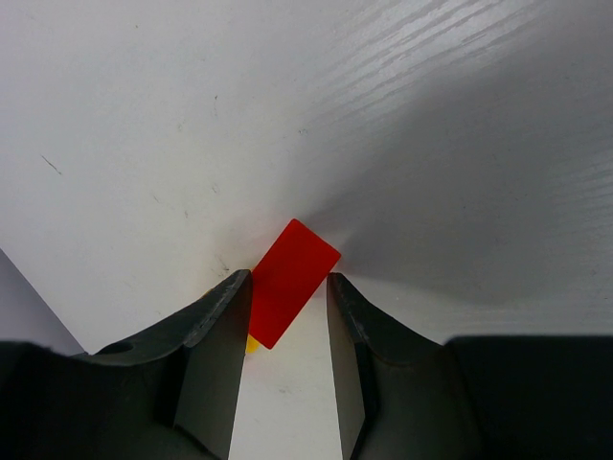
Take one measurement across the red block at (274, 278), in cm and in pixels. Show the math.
True span ≈ 2.5 cm
Opposite edges: (257, 265), (306, 302)
Apparent span = √((306 − 257)² + (302 − 265)²) = 61 px
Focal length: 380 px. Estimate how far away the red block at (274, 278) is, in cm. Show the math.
Depth = focal length × true span ÷ apparent span = 380 × 2.5 ÷ 61 = 15.6 cm
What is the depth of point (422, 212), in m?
0.12
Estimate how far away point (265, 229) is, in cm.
16.4
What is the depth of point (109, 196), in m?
0.21
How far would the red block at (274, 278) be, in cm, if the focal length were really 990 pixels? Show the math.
Depth = focal length × true span ÷ apparent span = 990 × 2.5 ÷ 61 = 40.6 cm
